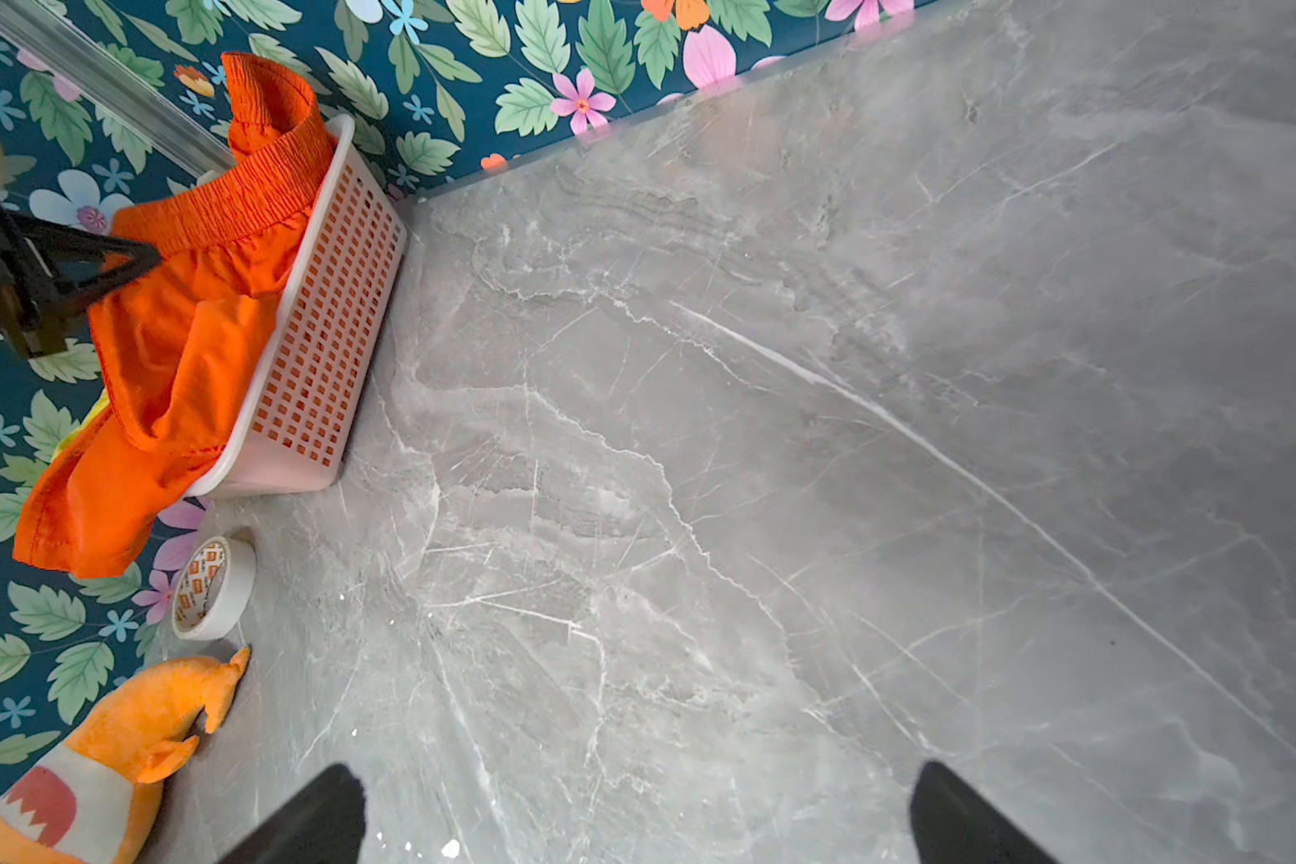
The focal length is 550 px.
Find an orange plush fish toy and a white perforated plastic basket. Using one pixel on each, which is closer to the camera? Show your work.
Orange plush fish toy: pixel (61, 811), depth ≈ 41.1 cm
White perforated plastic basket: pixel (334, 341), depth ≈ 48.3 cm
Compare the depths: 41.1 < 48.3
Closer to the camera: orange plush fish toy
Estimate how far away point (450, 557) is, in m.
0.401
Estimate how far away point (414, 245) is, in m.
0.582
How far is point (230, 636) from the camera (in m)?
0.511
